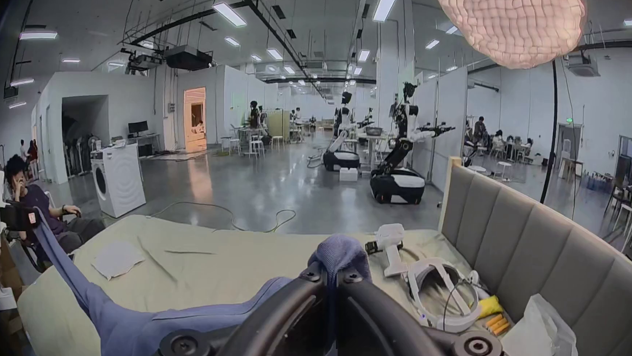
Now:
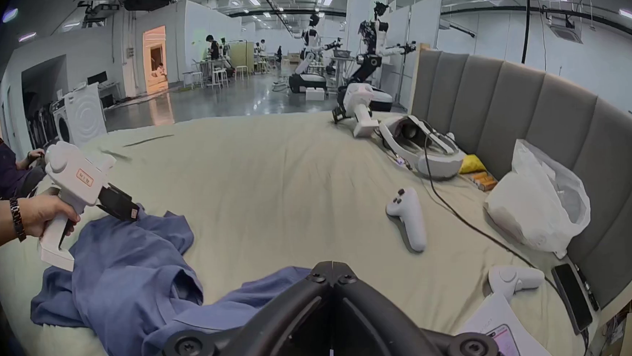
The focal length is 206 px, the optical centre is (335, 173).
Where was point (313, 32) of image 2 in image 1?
[346, 110]
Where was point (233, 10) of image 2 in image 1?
[270, 76]
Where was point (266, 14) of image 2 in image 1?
[301, 81]
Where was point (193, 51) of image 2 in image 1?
[231, 116]
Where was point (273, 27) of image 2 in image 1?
[307, 92]
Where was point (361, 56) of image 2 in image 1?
[393, 141]
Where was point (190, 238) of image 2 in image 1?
out of view
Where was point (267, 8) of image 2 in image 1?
[301, 76]
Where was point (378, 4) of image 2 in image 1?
[407, 85]
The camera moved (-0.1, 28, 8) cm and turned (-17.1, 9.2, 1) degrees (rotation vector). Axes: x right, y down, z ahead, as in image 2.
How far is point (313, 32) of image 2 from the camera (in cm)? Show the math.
In image 1: (346, 110)
Lens distortion: too large to triangulate
Estimated depth ≈ 308.9 cm
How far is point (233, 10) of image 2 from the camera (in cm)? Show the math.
In image 1: (270, 76)
Lens distortion: too large to triangulate
Estimated depth ≈ 495.8 cm
